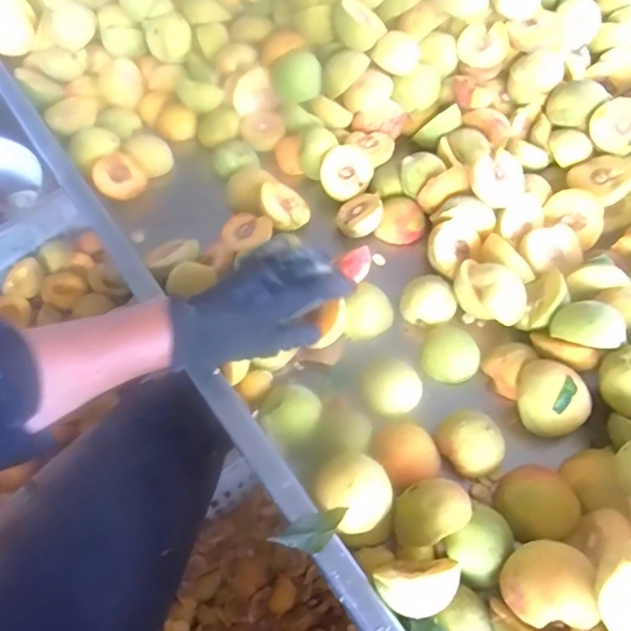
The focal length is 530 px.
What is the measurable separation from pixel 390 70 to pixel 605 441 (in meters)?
0.478

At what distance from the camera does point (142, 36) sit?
0.709 m

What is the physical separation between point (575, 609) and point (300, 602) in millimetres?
349

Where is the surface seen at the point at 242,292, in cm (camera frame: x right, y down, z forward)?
(-5.8, -1.8, 42.3)

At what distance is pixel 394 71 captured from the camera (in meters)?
0.652

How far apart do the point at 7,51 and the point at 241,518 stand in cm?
70.4

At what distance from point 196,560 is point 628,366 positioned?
1.647ft

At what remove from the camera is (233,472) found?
1.927ft

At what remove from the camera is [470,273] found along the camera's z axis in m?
0.514

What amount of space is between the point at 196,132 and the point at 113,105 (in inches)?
5.08

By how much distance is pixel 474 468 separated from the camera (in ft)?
1.423

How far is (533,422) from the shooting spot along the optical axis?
1.473ft

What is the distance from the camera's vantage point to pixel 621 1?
777 millimetres

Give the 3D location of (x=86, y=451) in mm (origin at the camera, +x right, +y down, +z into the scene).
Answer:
(-237, 141, 551)

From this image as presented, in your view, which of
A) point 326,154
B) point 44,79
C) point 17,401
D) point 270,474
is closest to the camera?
point 17,401

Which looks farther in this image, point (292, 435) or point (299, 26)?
point (299, 26)

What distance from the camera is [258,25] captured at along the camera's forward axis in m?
0.684

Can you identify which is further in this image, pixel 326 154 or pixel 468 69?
pixel 468 69

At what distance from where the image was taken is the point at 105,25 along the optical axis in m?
0.718

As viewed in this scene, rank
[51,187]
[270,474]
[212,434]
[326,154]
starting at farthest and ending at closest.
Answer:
[51,187] → [326,154] → [212,434] → [270,474]

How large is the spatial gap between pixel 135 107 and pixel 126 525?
517 millimetres

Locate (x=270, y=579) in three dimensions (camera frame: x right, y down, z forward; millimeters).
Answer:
(-51, 303, 609)
